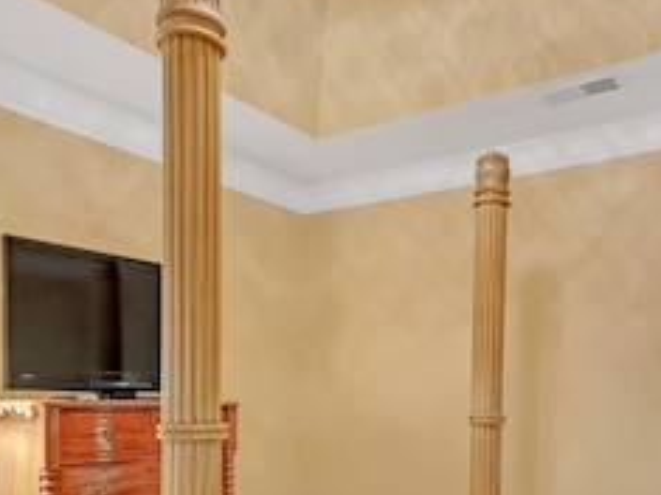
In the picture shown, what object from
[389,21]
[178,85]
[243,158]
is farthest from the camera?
[243,158]

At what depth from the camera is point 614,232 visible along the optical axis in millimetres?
3400

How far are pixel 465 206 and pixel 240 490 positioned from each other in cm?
213

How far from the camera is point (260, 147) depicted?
4059mm

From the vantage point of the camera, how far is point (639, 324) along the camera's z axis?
322cm

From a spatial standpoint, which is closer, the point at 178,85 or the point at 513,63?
the point at 178,85

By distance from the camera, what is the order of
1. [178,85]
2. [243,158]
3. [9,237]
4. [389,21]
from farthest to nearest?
[243,158] → [389,21] → [9,237] → [178,85]

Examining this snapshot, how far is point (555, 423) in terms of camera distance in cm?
338

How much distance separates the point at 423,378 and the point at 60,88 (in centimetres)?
233

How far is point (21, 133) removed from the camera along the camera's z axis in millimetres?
3311

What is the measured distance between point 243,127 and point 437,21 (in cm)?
112

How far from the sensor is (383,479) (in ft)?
13.0

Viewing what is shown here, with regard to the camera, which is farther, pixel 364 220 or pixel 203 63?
pixel 364 220

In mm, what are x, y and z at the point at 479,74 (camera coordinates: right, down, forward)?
(736, -775, 3314)

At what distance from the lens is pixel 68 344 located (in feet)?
9.86

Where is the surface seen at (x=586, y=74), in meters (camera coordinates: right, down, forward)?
(1.16, -0.74, 3.06)

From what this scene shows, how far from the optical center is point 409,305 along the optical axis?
161 inches

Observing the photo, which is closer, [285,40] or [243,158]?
[285,40]

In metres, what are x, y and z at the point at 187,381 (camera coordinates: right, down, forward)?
(-0.31, 0.31, 1.54)

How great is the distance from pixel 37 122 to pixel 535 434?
9.32 ft

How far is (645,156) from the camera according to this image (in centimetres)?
338

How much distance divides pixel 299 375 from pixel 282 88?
1.79 meters

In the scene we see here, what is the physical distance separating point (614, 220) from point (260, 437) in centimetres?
240
